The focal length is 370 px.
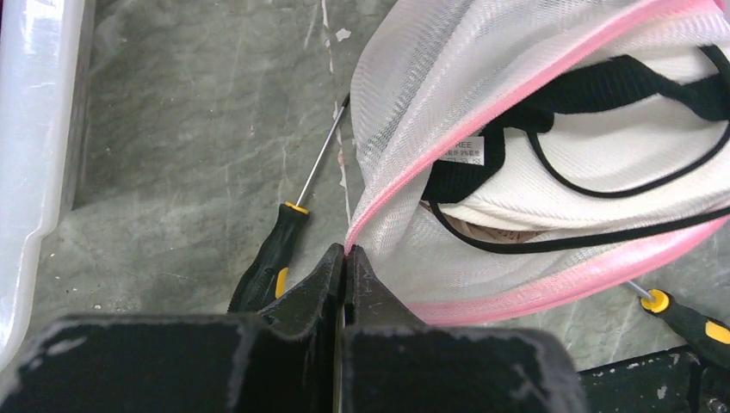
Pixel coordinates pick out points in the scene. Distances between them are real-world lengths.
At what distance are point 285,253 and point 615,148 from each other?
0.169 meters

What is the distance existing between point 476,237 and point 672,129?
97 mm

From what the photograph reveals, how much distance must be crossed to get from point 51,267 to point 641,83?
0.982 ft

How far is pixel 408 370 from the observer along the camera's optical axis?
3.1cm

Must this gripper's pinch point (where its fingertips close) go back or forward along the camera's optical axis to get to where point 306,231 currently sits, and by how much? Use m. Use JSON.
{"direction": "forward", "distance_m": 0.076}

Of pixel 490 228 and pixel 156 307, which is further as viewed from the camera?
pixel 156 307

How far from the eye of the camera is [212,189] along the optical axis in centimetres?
21.1

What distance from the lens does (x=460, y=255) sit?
170mm

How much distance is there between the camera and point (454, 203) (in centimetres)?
16.3

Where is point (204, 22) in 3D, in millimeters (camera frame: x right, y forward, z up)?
(-85, 196, 99)

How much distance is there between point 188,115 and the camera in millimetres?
202

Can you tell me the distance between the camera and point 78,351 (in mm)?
32

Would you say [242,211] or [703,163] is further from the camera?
[242,211]

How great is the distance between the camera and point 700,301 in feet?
0.981

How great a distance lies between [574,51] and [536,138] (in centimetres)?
3.8

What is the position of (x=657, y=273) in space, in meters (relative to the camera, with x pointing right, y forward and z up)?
(0.228, 0.285, -0.050)

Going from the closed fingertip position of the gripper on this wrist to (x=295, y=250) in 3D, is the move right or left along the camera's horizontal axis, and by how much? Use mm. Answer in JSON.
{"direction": "left", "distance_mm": 35}

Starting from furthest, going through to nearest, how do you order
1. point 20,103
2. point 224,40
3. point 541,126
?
point 224,40, point 541,126, point 20,103

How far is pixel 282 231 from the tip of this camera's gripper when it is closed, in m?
0.070

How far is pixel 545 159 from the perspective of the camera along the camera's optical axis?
0.162 m

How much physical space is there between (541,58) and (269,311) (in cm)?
13.0

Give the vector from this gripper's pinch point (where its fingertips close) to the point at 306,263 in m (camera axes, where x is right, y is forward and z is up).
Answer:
(-0.030, 0.080, -0.016)

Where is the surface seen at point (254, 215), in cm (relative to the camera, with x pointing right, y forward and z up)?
(-6.4, 21.8, -0.4)

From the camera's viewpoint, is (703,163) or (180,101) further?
(180,101)

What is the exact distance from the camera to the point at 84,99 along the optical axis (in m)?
0.181

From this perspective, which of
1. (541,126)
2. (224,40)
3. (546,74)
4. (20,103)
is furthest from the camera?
(224,40)

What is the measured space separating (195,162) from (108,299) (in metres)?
0.094
